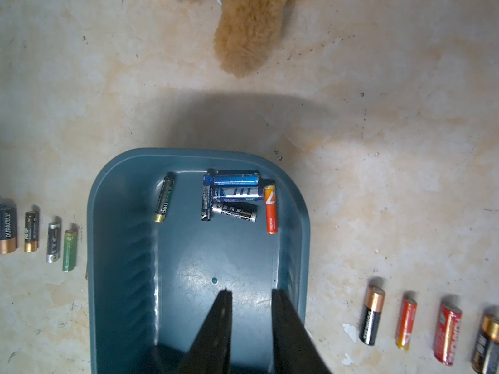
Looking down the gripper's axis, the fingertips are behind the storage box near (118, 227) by 3.2 inches.
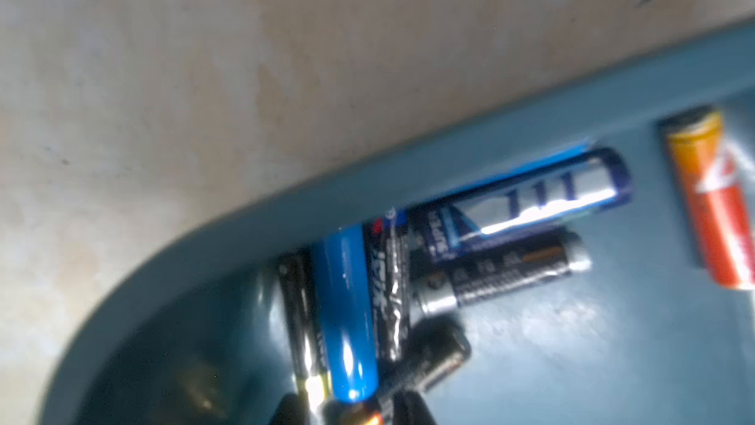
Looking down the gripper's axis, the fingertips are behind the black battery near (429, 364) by 0.6 inches.
